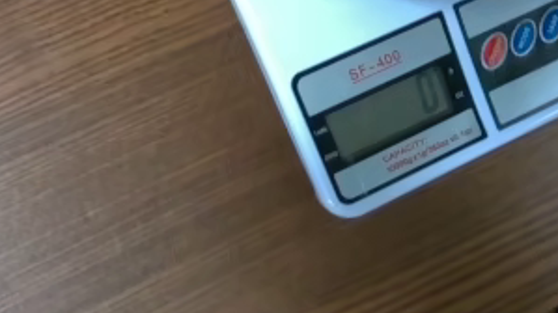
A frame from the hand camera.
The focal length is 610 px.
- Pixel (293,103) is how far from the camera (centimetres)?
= 23.1
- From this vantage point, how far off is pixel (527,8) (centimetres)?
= 24.4
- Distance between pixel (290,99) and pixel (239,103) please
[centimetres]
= 2.8
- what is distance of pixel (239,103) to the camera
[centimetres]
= 25.0
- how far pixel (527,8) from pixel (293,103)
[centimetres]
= 10.5
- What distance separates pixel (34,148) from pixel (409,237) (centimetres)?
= 15.9
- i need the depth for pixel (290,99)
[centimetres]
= 23.1
